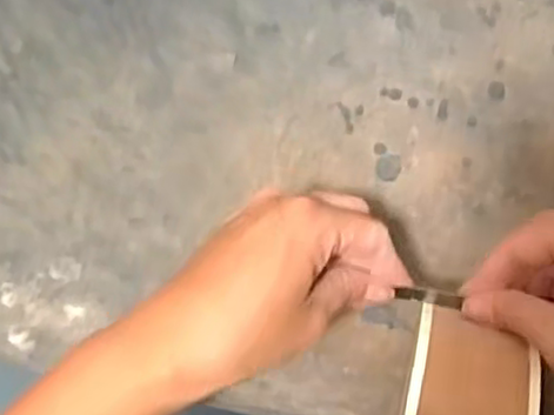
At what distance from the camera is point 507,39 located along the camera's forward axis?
497 millimetres

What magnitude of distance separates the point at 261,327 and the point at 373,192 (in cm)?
18.4

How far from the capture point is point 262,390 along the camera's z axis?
0.512 meters

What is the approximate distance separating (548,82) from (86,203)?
0.313 meters

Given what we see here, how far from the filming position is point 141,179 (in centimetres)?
53.5

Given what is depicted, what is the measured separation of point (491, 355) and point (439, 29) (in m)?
0.229

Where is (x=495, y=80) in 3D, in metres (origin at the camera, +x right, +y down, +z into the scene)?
(0.145, -0.084, 0.498)

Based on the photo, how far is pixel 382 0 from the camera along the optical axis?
0.515 metres

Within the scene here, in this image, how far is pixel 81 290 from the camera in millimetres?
534

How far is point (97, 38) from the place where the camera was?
544 millimetres

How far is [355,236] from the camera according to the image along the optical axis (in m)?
0.376

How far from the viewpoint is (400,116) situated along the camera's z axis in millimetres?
509

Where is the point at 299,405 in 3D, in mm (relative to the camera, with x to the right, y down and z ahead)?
(17, 124, 514)

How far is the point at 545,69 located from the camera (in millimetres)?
492

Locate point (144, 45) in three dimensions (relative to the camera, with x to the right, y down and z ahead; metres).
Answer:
(-0.086, -0.110, 0.539)
